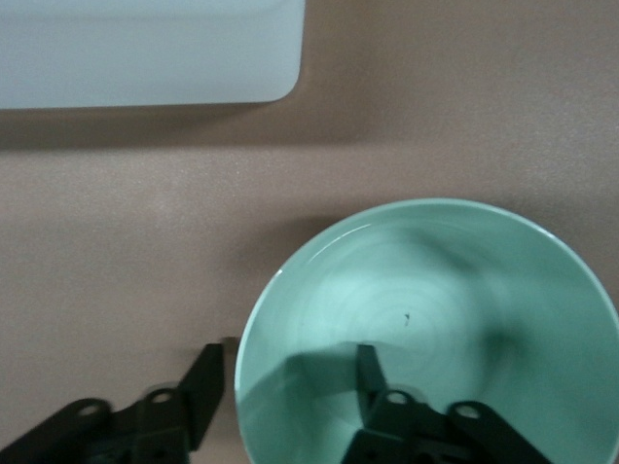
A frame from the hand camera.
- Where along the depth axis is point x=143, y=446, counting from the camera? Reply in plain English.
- The distance between the lens and point x=143, y=446 is 3.4 inches.
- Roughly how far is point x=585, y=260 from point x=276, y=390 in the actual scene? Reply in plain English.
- The straight-line distance between point x=585, y=260 and point x=276, y=390 is 5.4 inches.
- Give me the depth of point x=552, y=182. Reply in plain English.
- Point x=552, y=182 has a depth from the camera of 6.0 inches.
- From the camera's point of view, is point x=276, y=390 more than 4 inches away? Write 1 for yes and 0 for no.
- 1
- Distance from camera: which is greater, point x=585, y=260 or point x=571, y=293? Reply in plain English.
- Between point x=585, y=260 and point x=571, y=293, the more distant from the lens is point x=585, y=260.
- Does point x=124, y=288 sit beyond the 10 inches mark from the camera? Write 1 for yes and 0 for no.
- 0
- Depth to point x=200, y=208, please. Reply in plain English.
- Point x=200, y=208 is at a depth of 6.1 inches.
